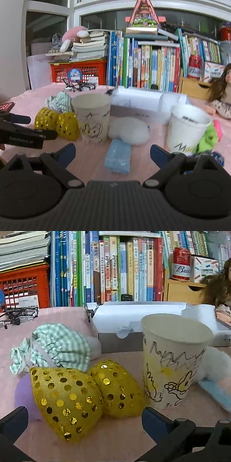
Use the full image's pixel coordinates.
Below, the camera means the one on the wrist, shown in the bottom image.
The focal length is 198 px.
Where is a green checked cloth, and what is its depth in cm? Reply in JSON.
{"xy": [53, 348], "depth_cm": 22.5}
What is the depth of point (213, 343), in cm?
32.1
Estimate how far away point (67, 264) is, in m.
0.521
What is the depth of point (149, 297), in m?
0.626
